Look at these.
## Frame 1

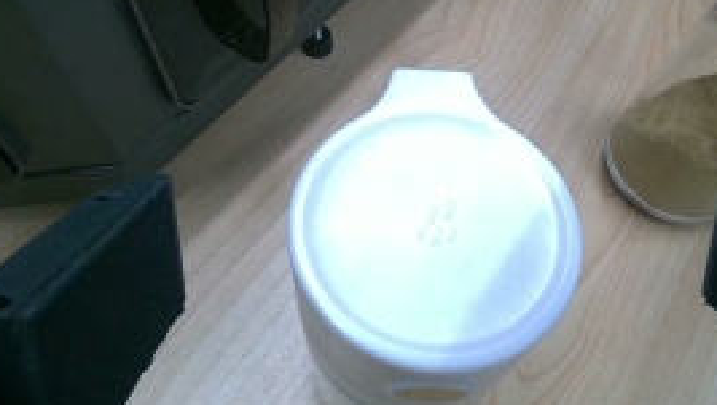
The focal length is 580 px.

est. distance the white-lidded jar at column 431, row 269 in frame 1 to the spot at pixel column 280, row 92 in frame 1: 23 cm
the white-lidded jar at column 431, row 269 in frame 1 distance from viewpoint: 13 cm
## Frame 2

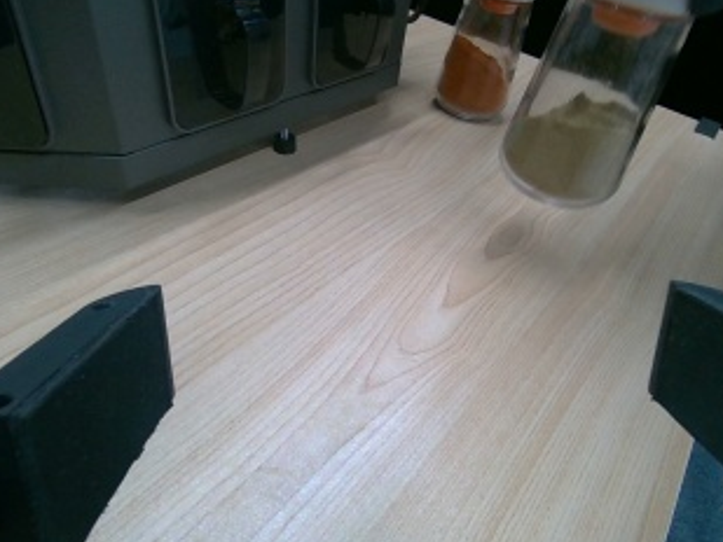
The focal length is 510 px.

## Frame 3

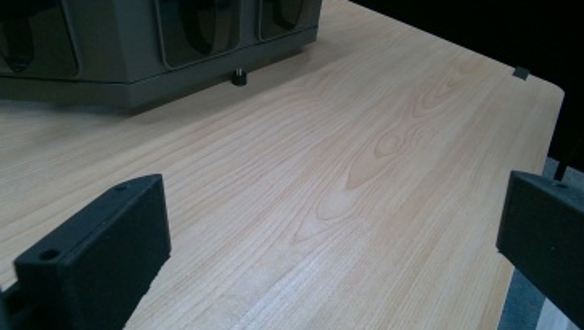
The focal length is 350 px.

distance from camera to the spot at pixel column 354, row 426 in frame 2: 24 cm
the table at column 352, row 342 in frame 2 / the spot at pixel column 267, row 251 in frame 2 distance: 9 cm
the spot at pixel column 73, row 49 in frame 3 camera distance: 27 cm
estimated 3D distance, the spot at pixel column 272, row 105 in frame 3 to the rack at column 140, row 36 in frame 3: 15 cm
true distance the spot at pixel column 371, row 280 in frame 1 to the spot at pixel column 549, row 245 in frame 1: 4 cm
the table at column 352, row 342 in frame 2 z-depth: 27 cm
